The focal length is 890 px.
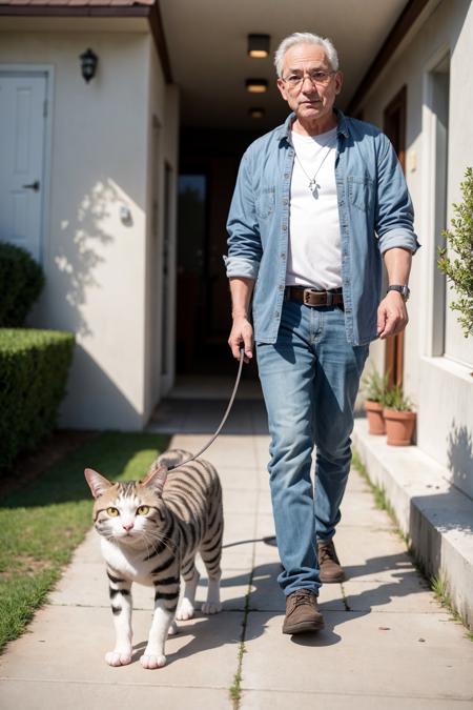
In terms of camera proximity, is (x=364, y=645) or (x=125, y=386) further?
(x=125, y=386)

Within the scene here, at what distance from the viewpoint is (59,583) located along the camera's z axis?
380 cm

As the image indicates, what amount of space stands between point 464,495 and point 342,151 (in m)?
1.82

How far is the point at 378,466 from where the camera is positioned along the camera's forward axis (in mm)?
5336

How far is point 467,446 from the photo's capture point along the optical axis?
4.33 metres

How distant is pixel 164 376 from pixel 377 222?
6220 millimetres

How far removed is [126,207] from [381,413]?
2.73 meters

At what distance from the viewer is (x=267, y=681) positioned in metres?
2.80

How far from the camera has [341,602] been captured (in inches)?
140

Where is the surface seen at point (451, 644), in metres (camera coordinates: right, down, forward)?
(0.76, 1.02, 3.13)

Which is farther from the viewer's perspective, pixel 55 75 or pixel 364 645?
pixel 55 75

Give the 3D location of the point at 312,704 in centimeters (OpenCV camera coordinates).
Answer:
(23, 104, 264)

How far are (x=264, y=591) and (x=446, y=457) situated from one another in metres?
1.58

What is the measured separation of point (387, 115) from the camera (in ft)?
25.1

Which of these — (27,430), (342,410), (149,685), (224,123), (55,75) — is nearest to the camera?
(149,685)

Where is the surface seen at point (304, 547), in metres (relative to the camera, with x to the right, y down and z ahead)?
(0.24, 0.69, 3.18)

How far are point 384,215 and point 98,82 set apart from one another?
179 inches

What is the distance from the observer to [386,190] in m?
3.36

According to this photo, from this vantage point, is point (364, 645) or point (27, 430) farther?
point (27, 430)

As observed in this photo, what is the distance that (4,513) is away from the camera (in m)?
4.84

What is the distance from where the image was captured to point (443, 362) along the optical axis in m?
5.26

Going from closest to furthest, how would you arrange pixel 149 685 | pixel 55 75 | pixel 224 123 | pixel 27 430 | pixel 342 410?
pixel 149 685
pixel 342 410
pixel 27 430
pixel 55 75
pixel 224 123

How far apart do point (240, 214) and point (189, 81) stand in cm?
625
